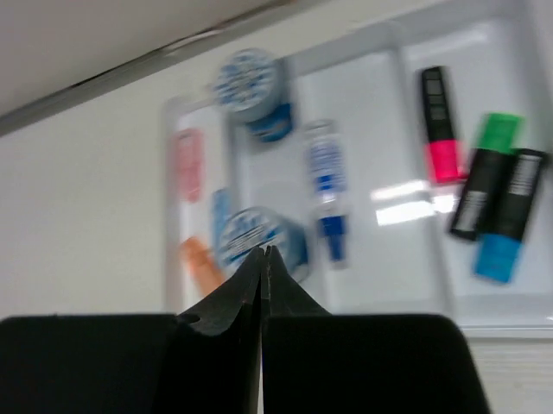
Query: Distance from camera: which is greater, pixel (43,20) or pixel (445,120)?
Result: It's pixel (43,20).
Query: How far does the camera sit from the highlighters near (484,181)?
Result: Approximately 26.3 cm.
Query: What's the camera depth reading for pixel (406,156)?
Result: Pixel (406,156) sits about 30.5 cm away.
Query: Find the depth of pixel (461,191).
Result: 26.9 cm from the camera.
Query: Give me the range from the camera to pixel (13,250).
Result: About 50.7 cm from the camera.
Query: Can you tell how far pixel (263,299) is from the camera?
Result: 8.8 cm.
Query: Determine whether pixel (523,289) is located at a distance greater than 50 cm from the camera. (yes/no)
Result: no
